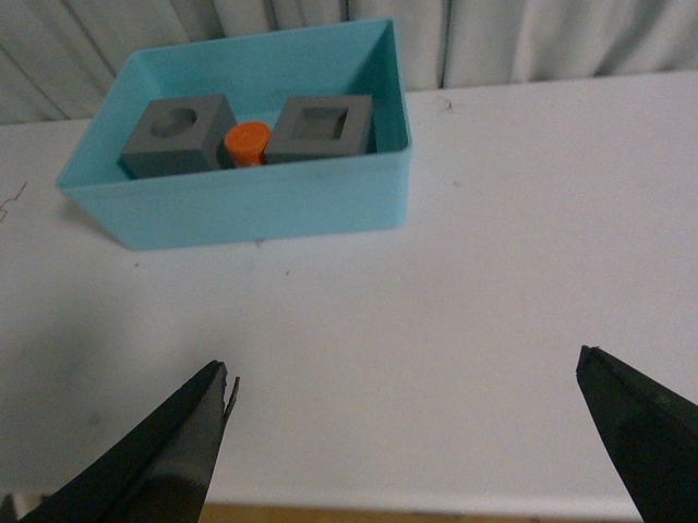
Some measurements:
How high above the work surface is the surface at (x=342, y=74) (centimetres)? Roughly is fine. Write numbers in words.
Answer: Five centimetres
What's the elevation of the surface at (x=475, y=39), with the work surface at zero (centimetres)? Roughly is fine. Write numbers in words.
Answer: Seven centimetres
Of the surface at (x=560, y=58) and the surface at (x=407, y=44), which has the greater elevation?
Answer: The surface at (x=407, y=44)
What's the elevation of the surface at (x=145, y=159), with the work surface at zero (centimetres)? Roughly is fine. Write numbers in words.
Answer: Eight centimetres
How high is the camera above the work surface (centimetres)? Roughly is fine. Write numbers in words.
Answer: Thirty-four centimetres
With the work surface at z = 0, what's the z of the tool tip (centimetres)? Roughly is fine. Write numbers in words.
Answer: Twenty-five centimetres
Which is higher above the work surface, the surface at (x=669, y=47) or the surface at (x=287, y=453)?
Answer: The surface at (x=669, y=47)
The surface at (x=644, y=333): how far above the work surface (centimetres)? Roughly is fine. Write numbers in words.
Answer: Zero centimetres
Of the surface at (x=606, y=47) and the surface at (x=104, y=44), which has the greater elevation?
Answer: The surface at (x=104, y=44)
